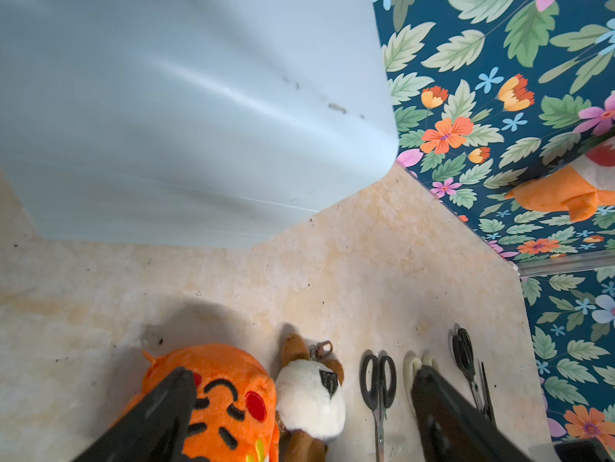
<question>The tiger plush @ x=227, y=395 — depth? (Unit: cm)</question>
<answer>Close to 14.9 centimeters.</answer>
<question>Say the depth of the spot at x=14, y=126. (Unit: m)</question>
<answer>I'd say 0.069 meters.</answer>
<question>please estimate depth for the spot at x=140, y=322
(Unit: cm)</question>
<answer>Around 17.7 centimeters.</answer>
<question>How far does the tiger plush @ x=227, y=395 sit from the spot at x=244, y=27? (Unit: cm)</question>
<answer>approx 16.4 centimeters</answer>
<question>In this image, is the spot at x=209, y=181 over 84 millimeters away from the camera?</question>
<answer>Yes</answer>
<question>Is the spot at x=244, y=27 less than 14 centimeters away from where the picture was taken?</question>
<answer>Yes</answer>
